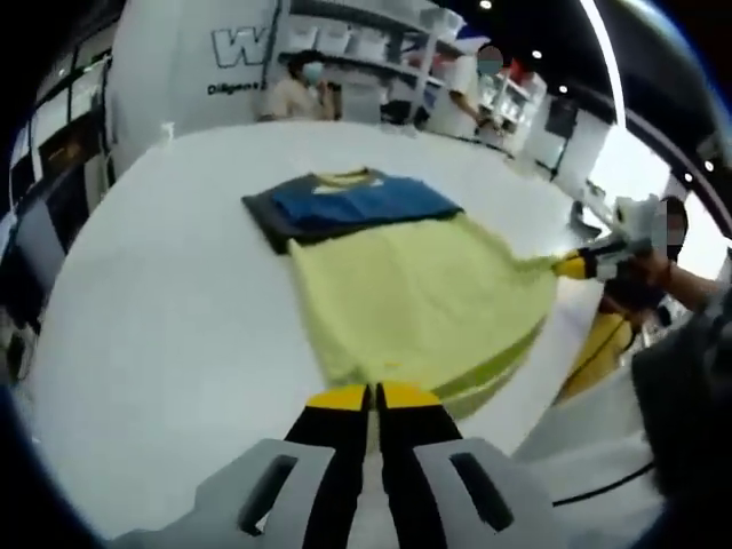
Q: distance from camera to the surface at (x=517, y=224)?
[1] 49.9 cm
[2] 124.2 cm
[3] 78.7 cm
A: 1
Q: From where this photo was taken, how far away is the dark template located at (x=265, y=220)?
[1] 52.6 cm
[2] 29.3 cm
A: 2
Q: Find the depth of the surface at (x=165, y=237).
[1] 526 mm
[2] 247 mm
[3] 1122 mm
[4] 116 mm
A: 2
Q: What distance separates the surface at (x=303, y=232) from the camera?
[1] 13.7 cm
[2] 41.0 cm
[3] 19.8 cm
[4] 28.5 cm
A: 4
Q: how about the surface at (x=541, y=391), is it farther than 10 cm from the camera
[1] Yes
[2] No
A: 1
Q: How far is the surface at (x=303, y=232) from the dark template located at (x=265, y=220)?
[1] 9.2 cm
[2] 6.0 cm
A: 2
